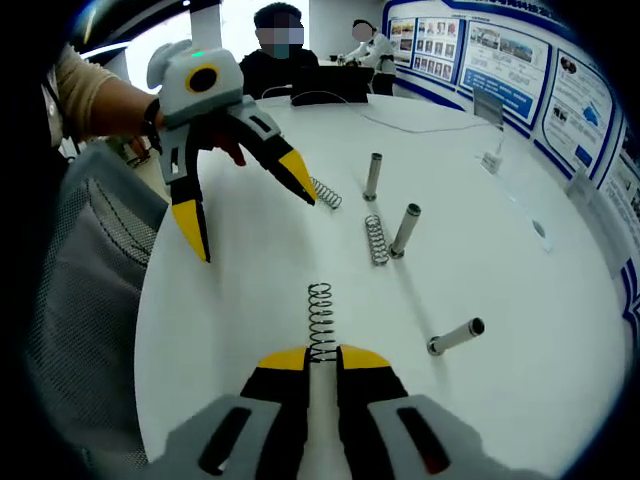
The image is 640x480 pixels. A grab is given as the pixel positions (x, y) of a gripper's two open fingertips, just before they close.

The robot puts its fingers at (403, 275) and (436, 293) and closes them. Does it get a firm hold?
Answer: No

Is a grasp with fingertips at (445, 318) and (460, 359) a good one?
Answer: Yes

